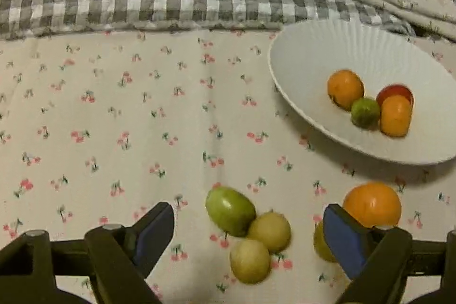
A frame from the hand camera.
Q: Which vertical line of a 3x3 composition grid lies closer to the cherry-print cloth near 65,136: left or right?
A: left
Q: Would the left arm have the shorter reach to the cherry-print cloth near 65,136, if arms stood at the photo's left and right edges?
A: yes
